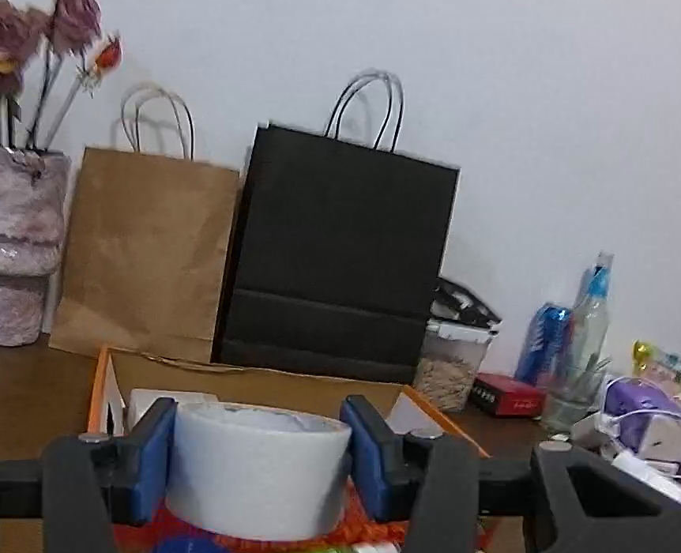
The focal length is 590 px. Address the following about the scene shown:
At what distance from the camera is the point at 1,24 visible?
475 millimetres

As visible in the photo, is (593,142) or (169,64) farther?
(593,142)

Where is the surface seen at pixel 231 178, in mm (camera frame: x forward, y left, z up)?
(725, 136, 124)

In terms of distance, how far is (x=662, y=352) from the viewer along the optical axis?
956 mm

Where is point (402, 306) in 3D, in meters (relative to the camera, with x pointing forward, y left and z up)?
(0.754, -0.080, -0.038)

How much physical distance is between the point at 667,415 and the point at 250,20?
77.9cm

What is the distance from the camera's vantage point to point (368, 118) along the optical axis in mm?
813

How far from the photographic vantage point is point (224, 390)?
1.945 feet

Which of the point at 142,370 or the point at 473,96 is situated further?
the point at 473,96

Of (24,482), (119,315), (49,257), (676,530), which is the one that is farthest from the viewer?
(119,315)

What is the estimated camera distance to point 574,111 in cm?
89.6

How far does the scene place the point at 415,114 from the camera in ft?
2.723

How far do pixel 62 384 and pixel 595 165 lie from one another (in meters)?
0.867

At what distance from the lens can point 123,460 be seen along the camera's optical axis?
0.105 metres

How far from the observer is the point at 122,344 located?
2.297 feet

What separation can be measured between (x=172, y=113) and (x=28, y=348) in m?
0.362

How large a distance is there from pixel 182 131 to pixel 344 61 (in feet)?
0.810

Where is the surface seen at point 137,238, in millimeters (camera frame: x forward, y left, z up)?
(704, 253, 47)

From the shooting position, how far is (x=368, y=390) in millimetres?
642

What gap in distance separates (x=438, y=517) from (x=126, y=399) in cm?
53.3

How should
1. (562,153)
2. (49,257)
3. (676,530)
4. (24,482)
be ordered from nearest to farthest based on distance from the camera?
(676,530) < (24,482) < (49,257) < (562,153)

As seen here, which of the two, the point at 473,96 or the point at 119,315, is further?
the point at 473,96

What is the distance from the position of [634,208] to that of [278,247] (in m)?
0.665
